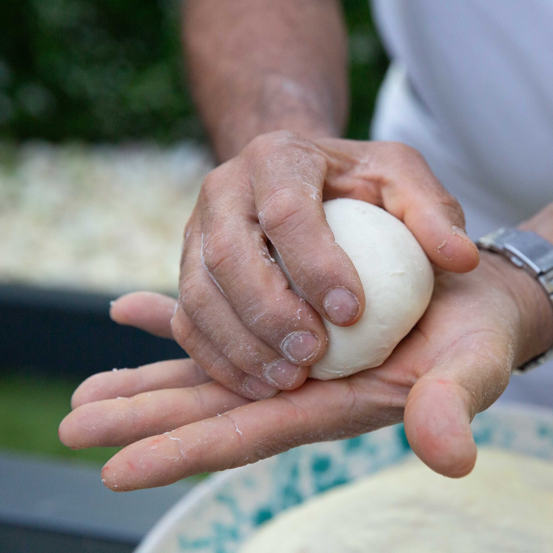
Tell me if the white dough at (381, 284) is nearer to the camera than 0.21 m.
Options: Yes | No
Answer: No
Quick one: depth of the silver wristwatch?
Options: 0.36 m | 1.42 m | 0.72 m
Answer: 0.36 m
distance from camera to the spot at pixel (322, 427)?
Options: 1.17 m | 0.61 m | 2.21 m | 0.32 m
Answer: 0.32 m
Camera-to-spot at pixel (457, 61) range?
Options: 0.31 m | 0.49 m
Answer: 0.49 m
Measure the straight-line distance from the white dough at (381, 284) to the silver wristwatch at (549, 279).
Options: 0.07 m | 0.03 m
Answer: 0.07 m
